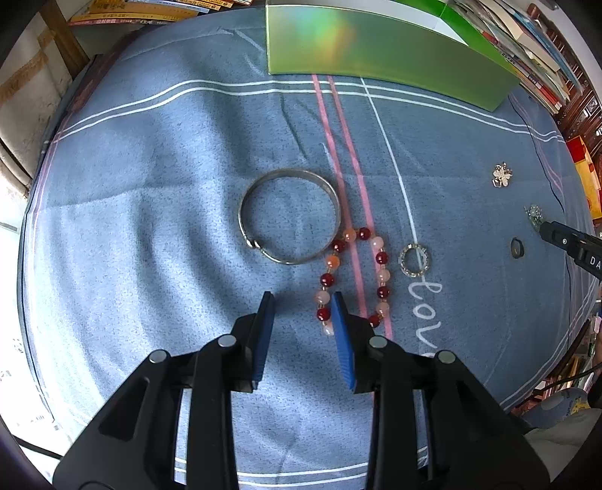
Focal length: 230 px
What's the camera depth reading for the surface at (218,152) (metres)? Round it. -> It's 0.15 m away.
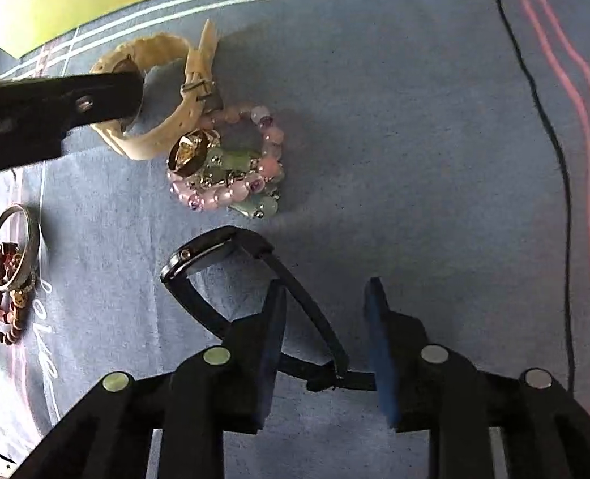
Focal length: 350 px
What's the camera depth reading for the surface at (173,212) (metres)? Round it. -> It's 0.16 m away.
